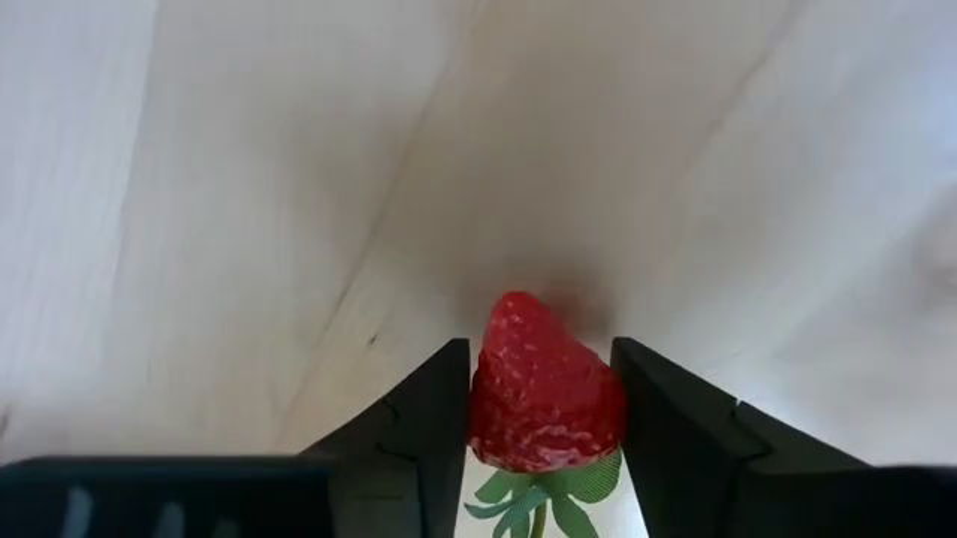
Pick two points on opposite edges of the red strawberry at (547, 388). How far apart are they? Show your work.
True size ≈ 3.0 cm
Opposite edges: (544, 471), (551, 313)
Size in the image = √((551 - 544)² + (471 - 313)²) = 158 px
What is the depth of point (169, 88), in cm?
8.1
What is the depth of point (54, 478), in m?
0.035
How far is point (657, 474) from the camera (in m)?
0.069
